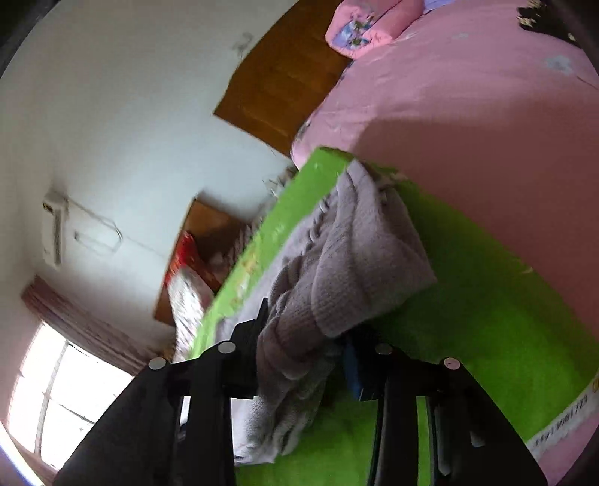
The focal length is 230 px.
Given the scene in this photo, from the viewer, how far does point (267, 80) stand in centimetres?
116.7

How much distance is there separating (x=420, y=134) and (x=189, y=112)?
1.57 metres

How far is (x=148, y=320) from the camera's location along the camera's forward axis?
7.042 ft

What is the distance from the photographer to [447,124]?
0.907ft

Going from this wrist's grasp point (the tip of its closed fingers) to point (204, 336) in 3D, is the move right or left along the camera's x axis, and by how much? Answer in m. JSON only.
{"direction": "left", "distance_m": 0.306}

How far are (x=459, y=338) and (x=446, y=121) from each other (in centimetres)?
35.2

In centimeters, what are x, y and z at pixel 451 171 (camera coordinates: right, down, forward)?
(20.3, -10.4, 24.8)

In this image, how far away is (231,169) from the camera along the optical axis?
1.56m

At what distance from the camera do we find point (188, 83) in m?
1.17

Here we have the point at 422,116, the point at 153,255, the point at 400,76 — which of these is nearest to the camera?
the point at 422,116

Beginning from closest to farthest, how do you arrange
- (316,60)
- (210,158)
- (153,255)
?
(316,60), (210,158), (153,255)

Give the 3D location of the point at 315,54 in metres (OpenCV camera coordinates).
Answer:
(0.096, -1.254, 1.081)

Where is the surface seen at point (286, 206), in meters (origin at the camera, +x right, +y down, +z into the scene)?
(-0.028, -0.091, 0.480)

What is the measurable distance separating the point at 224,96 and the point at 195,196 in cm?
78.1

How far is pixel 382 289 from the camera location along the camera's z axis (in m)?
0.08

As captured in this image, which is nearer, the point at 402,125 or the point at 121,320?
the point at 402,125

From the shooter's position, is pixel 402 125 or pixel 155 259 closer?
pixel 402 125

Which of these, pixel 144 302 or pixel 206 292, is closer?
pixel 206 292

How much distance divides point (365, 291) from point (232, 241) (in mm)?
1829

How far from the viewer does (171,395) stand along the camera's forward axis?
57 mm

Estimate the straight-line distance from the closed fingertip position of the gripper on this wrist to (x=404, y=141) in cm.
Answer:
38.9

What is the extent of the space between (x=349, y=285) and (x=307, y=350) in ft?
0.11

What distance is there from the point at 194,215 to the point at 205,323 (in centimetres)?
118.6

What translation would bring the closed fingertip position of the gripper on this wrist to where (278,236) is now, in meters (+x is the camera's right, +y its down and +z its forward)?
(-0.043, -0.062, 0.313)

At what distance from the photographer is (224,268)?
5.571 feet

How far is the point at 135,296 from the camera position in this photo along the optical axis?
1963mm

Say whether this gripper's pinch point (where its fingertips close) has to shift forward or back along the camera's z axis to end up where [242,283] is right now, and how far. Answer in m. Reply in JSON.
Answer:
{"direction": "forward", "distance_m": 0.383}
